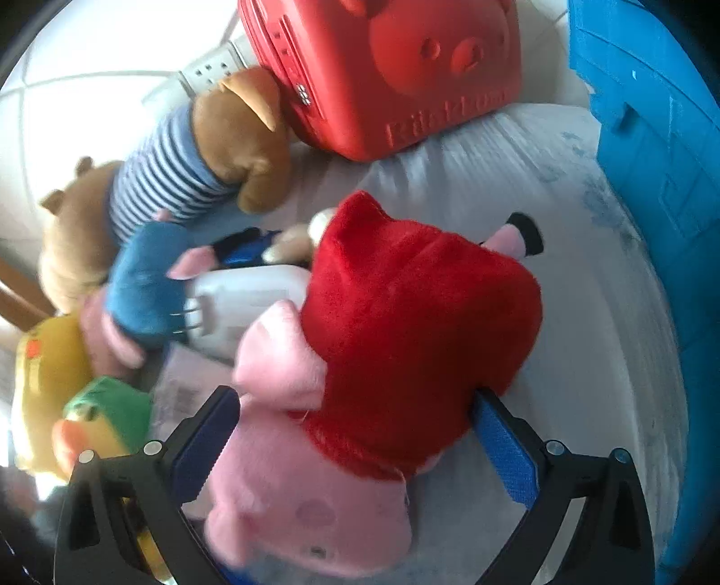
Q1. Point (409, 432) — depth? A rough figure will do.
A1. 0.09 metres

Q2. How far apart are point (560, 371) and point (409, 432) in real space, point to point? A rough figure will do.
A2. 0.11 metres

Q3. Estimate the true distance between point (212, 428) and point (564, 284). A rough figure will do.
A3. 0.22 metres

Q4. Depth estimate for point (505, 279), please. A rough figure will do.
A4. 0.09 metres

Q5. I'm trying to figure out if point (560, 371) or point (212, 428) is closer to the camera. Which?
A5. Point (212, 428)

Q6. Is point (512, 472) nearer the camera than point (564, 284) is?
A6. Yes

Q7. Tell me the distance from the camera to point (368, 325). A rough figure will do.
A7. 0.09 metres

